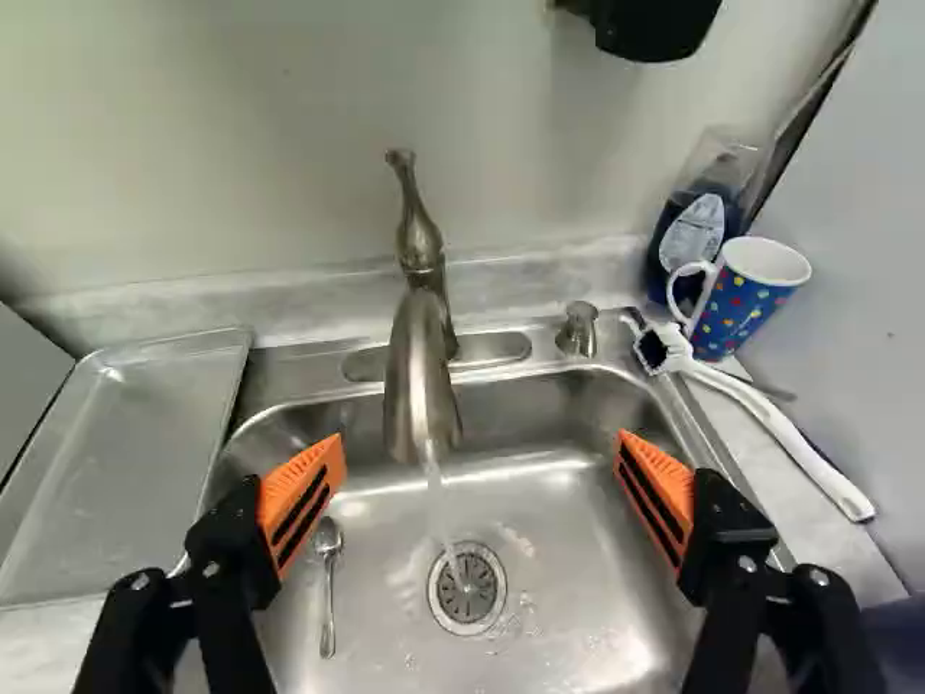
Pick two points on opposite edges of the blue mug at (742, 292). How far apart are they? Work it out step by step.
Actual size ≈ 9.6 cm
Edges: (720, 252), (760, 324)
Apparent size = √((760 - 720)² + (324 - 252)²) = 82 px
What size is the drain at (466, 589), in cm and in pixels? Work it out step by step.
Actual size ≈ 11.2 cm
Edges: (428, 589), (506, 589)
Apparent size = 506 - 428 = 78 px
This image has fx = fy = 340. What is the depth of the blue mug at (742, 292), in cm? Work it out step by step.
Distance from the camera = focal length · actual size / apparent size = 340 · 9.6 / 82 = 39.8 cm
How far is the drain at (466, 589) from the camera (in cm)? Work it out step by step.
Distance from the camera = focal length · actual size / apparent size = 340 · 11.2 / 78 = 48.8 cm
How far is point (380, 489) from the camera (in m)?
0.557
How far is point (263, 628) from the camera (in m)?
0.416
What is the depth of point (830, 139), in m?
0.331
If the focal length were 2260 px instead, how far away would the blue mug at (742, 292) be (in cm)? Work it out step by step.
Distance from the camera = focal length · actual size / apparent size = 2260 · 9.6 / 82 = 264.6 cm
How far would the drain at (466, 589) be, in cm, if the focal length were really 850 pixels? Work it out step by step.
Distance from the camera = focal length · actual size / apparent size = 850 · 11.2 / 78 = 122.1 cm
